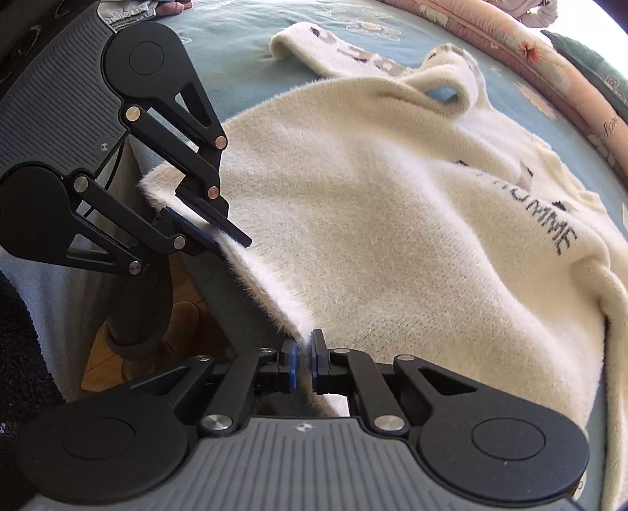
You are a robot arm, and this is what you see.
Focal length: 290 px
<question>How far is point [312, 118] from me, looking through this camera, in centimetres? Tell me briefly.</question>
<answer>It's roughly 24.3 cm from the lens.</answer>
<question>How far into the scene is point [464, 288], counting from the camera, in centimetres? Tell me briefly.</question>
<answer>Depth: 15.1 cm.</answer>
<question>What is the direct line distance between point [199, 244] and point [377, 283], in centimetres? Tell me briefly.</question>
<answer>About 10.1 cm, straight-line.</answer>
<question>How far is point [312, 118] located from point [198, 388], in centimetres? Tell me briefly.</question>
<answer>roughly 24.4 cm</answer>
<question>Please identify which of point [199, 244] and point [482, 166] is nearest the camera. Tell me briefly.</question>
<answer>Looks like point [199, 244].</answer>
